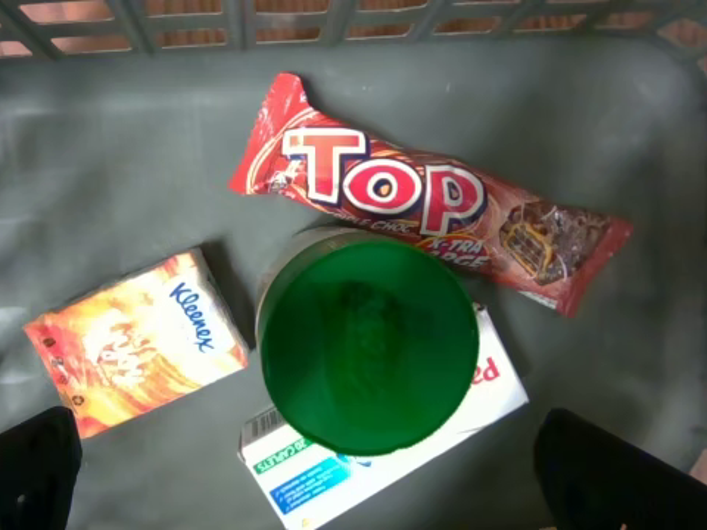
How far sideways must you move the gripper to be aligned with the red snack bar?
Right: 4.3 cm
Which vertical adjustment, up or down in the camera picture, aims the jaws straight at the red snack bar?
Up
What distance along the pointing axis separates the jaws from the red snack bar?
11.9 cm
